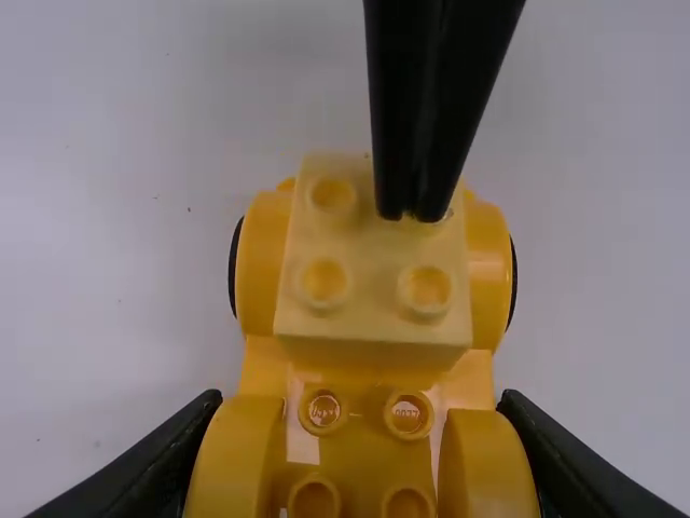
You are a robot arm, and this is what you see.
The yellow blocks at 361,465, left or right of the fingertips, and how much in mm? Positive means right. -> +1
